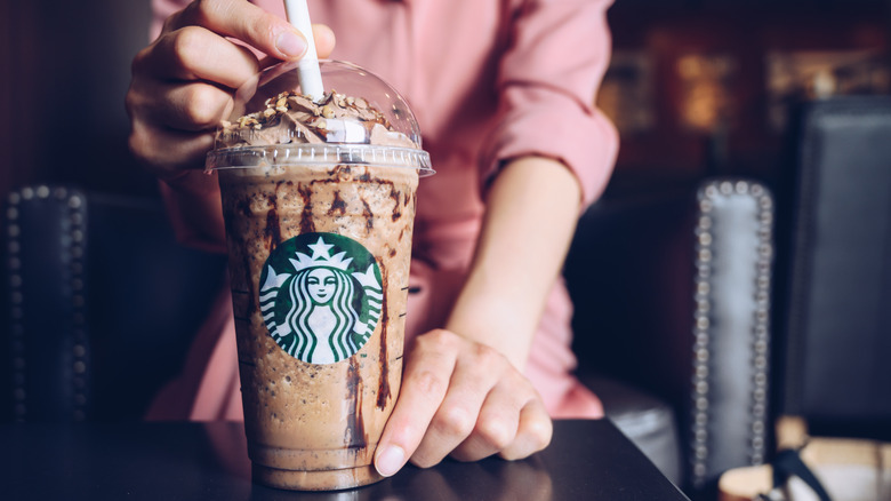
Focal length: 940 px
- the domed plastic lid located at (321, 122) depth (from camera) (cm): 42.2
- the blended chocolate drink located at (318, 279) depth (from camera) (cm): 41.3
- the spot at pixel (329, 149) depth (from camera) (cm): 41.5
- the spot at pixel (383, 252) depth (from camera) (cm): 42.8
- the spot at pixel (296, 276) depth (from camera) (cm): 41.4
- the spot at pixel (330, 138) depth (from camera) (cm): 41.9
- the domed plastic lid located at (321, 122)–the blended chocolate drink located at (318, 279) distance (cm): 7.1
